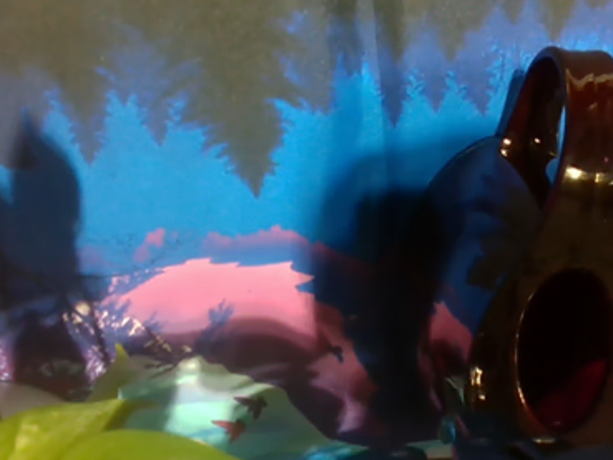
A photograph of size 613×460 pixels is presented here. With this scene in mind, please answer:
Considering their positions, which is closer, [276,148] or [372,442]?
[276,148]

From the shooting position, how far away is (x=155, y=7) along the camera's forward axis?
39.3 cm

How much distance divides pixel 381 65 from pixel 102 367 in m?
0.236

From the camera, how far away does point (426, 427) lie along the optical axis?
0.444 m

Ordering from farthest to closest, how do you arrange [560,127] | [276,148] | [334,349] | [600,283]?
[334,349]
[276,148]
[560,127]
[600,283]

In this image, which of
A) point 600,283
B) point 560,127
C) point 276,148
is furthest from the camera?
point 276,148

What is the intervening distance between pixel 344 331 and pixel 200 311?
0.274 feet

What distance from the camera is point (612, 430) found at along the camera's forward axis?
290 millimetres

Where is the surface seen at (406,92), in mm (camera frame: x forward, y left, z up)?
(395, -53, 73)

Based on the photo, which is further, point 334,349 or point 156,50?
point 334,349

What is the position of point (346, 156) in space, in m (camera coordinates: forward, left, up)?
(0.406, -0.022, 0.040)

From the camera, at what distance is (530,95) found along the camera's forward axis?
343 mm

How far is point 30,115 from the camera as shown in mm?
412

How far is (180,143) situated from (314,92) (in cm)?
7.8

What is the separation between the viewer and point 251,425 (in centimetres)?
44.9

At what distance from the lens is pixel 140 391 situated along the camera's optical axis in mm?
449

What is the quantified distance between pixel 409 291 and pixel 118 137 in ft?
0.591

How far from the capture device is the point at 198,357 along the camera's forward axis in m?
0.441

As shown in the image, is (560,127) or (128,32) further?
(128,32)

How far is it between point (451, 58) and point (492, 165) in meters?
0.063

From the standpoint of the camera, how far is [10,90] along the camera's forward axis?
409mm

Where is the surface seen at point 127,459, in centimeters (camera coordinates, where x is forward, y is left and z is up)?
(22.0, 5.2, -6.6)

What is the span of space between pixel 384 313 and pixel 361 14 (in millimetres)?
164
